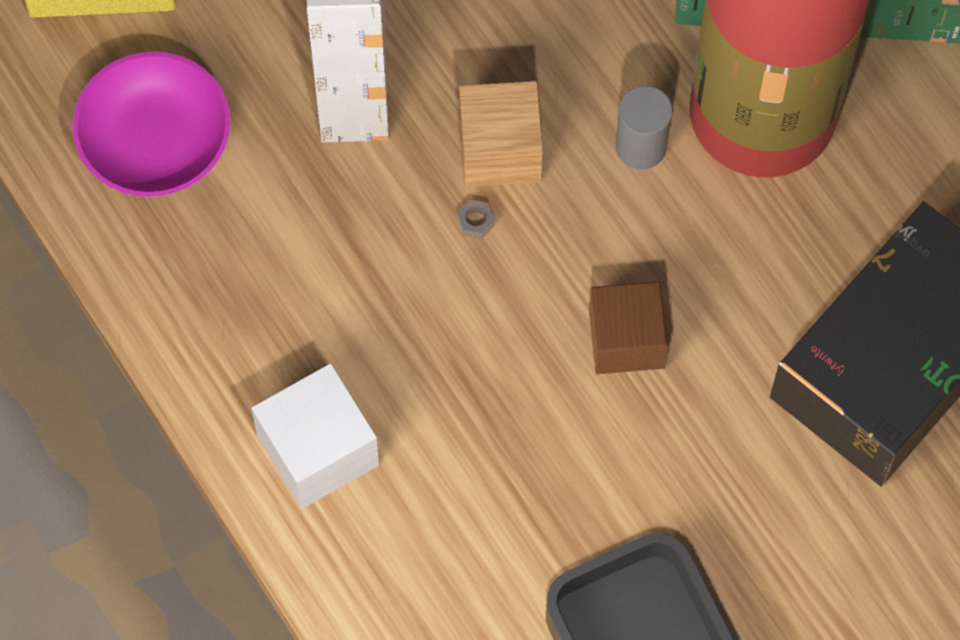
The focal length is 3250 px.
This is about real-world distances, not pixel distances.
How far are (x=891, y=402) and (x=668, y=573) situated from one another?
0.157 m

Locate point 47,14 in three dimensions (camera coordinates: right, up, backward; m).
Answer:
(-0.258, 0.182, -1.936)

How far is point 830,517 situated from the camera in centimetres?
183.6

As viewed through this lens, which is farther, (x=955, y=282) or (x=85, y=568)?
(x=85, y=568)

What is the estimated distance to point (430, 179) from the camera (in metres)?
1.906

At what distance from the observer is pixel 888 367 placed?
1802 mm

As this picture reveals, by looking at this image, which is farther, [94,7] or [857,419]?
[94,7]

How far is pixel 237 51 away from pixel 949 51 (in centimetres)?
42.4

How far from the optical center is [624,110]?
1.864m

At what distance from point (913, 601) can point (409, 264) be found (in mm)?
348

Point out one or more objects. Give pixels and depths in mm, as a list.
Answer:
- cylinder (643, 127): 1860 mm

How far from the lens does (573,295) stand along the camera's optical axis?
1.881 metres

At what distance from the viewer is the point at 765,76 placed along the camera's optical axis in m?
1.776

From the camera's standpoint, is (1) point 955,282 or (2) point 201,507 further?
(2) point 201,507

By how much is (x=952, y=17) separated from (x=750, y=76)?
181 millimetres

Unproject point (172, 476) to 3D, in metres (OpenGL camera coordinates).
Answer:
(-0.239, -0.122, -2.529)

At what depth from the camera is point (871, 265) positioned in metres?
1.823

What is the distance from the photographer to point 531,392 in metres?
1.861
